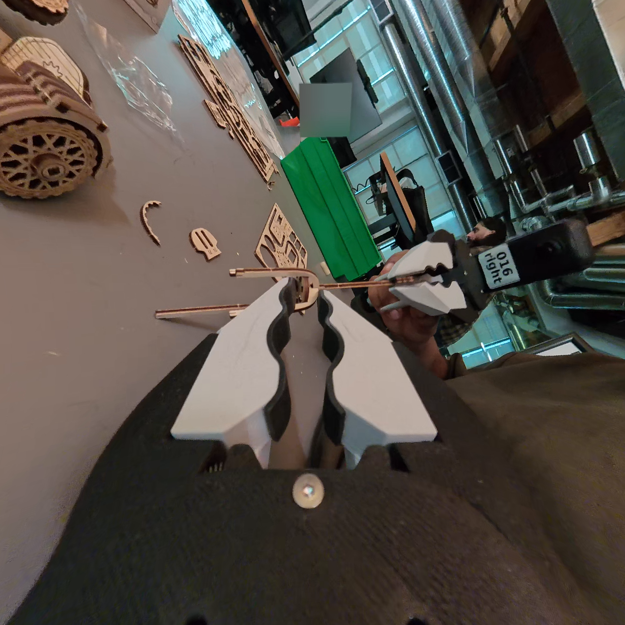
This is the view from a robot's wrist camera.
Prompt: Camera distance of the thin wooden rod seen at (352, 285) (cm)?
Response: roughly 17.4 cm

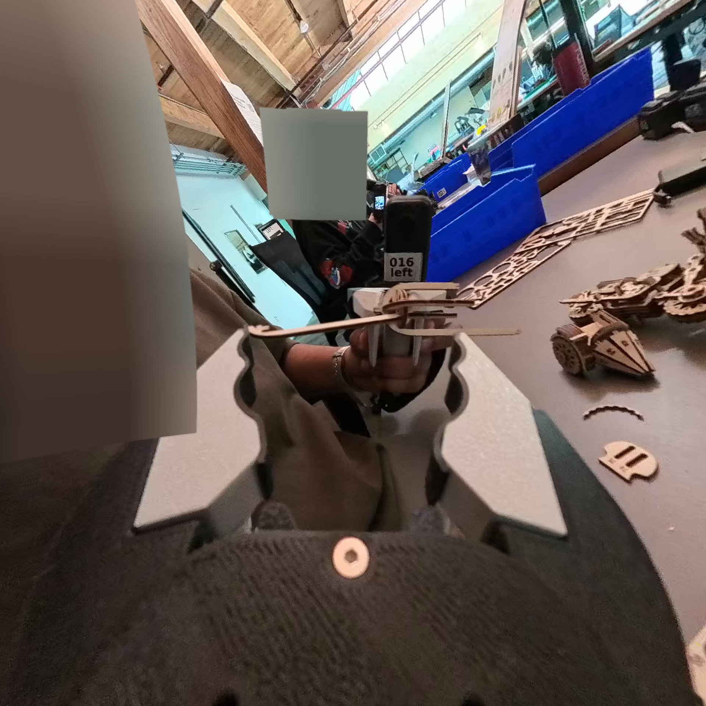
Prompt: Camera distance of the spot at pixel (421, 378) (cm)?
Response: roughly 27.0 cm

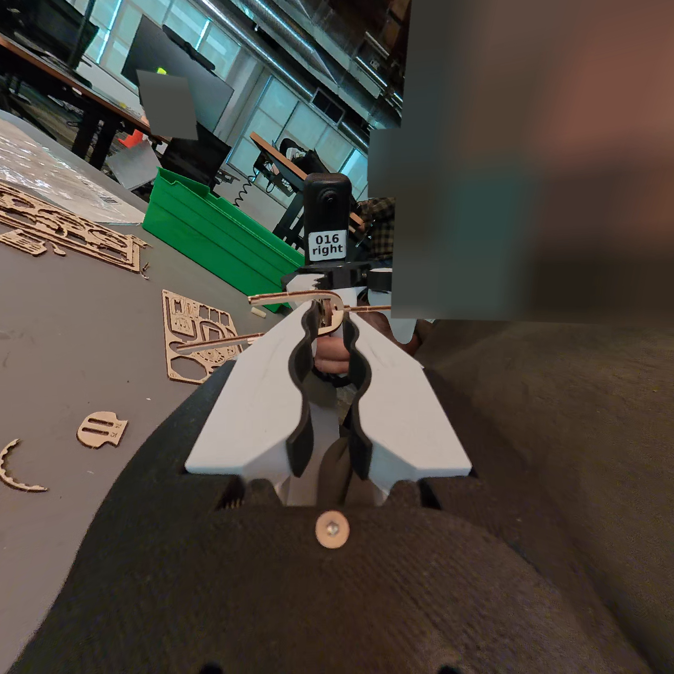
Prompt: Camera distance of the small laser-cut plywood sub-assembly seen at (328, 310) (cm)?
Response: roughly 14.8 cm

